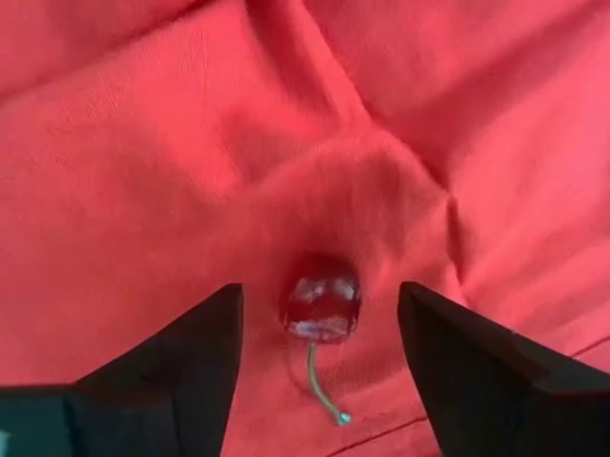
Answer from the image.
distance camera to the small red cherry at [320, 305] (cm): 10
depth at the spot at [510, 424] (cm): 6
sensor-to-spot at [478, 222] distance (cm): 11
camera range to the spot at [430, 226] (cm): 11
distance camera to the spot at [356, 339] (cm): 12
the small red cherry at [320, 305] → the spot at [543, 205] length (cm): 7
